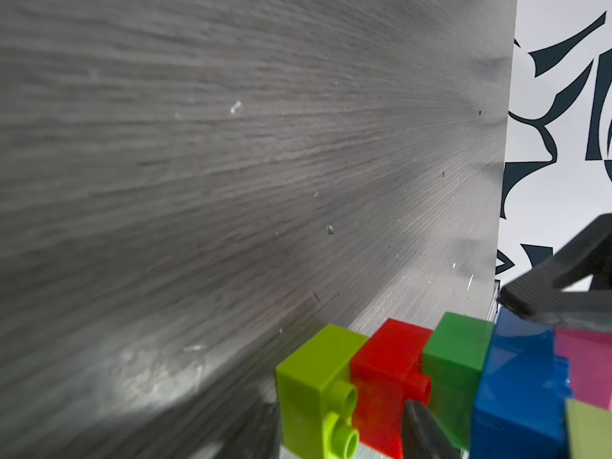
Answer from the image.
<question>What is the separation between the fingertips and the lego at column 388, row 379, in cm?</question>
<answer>2.1 centimetres.</answer>
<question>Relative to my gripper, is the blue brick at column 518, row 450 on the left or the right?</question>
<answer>Right.</answer>
